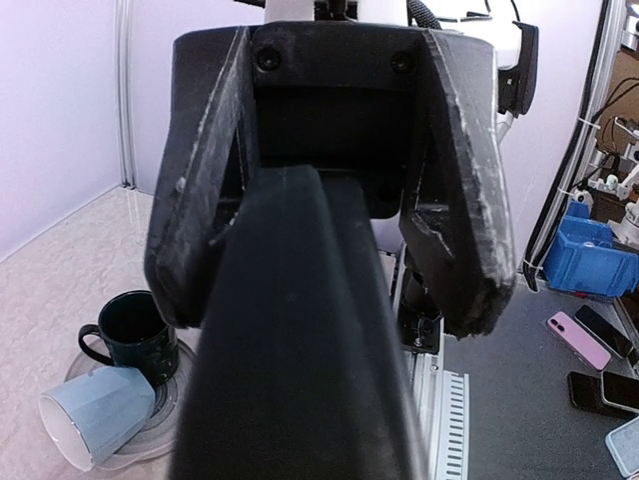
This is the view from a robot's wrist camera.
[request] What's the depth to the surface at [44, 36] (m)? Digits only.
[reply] 0.467
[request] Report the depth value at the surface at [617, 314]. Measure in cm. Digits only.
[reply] 58.7
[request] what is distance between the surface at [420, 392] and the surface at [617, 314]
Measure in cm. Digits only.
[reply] 56.7
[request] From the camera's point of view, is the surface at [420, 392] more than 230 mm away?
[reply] Yep
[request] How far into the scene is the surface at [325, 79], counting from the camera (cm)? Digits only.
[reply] 9.3
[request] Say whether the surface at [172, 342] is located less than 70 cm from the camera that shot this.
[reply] Yep
